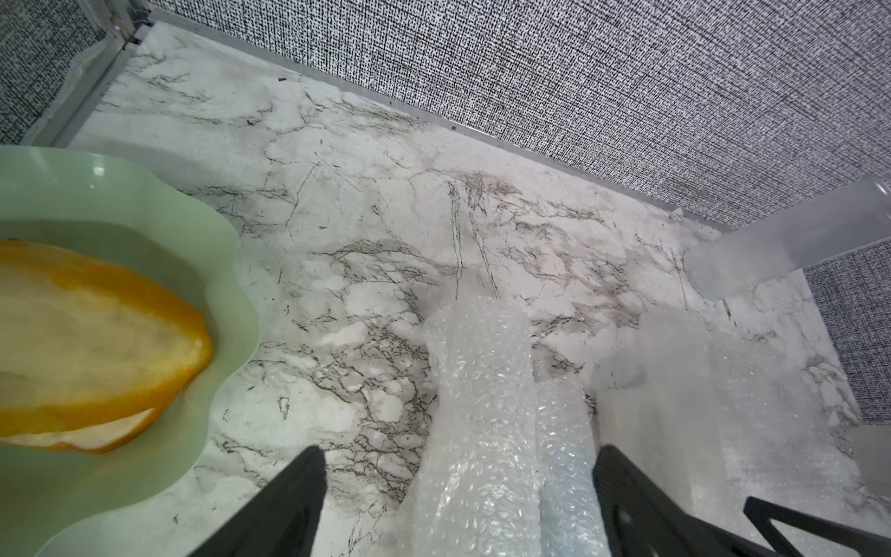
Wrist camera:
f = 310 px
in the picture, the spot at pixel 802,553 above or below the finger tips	below
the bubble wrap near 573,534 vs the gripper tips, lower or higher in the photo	lower
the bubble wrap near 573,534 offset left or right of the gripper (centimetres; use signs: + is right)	8.9
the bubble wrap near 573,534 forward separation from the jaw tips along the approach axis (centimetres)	6.7
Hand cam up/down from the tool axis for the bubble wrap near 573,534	down
